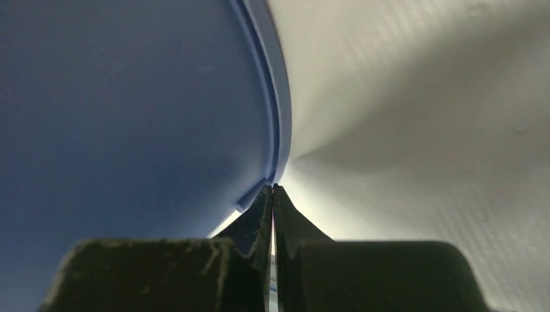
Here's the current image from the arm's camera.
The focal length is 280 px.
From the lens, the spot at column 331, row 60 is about 0.114 m away.
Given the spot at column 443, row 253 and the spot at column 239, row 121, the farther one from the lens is the spot at column 239, row 121.
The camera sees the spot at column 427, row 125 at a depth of 0.102 m.
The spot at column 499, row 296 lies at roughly 0.121 m from the camera.
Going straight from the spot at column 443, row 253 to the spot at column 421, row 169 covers 0.088 m.
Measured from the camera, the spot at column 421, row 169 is 0.113 m away.
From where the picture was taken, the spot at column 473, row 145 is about 0.095 m away.
